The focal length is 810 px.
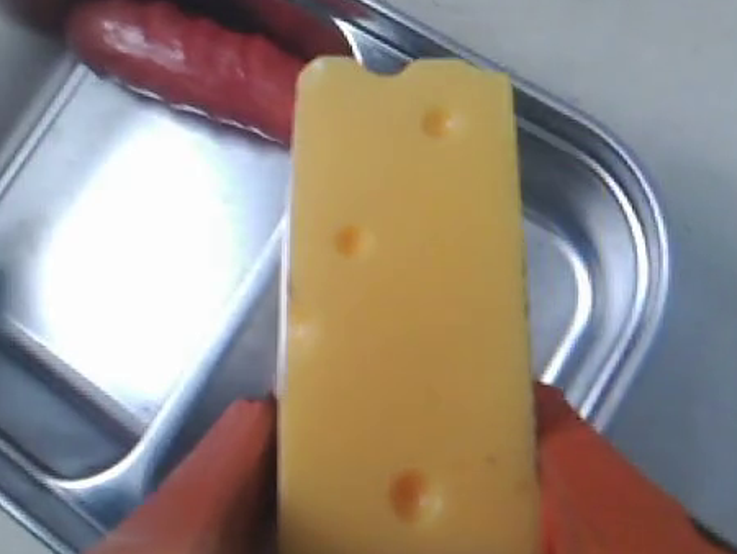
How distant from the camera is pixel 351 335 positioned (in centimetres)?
9.8

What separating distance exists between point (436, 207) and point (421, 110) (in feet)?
0.048

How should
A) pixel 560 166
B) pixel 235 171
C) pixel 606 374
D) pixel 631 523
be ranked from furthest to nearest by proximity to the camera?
1. pixel 235 171
2. pixel 560 166
3. pixel 606 374
4. pixel 631 523

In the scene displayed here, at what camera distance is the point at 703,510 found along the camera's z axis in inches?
8.78

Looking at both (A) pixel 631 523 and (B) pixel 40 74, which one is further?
(B) pixel 40 74

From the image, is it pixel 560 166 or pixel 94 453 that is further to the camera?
pixel 94 453

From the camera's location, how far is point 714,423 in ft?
0.742

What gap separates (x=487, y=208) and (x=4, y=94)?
221 millimetres

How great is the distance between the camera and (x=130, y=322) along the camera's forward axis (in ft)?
0.868

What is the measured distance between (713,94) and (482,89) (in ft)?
0.535

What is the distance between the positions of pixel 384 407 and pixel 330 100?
0.137 feet

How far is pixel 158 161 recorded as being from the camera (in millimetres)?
273

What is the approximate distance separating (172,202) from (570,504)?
208mm

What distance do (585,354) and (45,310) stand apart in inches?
6.83

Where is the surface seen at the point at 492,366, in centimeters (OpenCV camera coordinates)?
(1.5, 1.1, 9.7)

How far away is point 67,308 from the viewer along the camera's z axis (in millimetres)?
270

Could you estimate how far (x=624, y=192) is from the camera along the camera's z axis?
18.3 cm

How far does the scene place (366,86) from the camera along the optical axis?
0.109 meters

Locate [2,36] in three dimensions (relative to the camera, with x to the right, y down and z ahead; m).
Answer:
(-0.114, -0.075, 0.254)

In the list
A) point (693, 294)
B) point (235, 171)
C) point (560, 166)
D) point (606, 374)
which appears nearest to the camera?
point (606, 374)

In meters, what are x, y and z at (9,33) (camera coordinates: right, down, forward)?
(-0.113, -0.077, 0.256)

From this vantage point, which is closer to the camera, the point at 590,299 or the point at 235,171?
the point at 590,299

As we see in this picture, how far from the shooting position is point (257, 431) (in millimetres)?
104
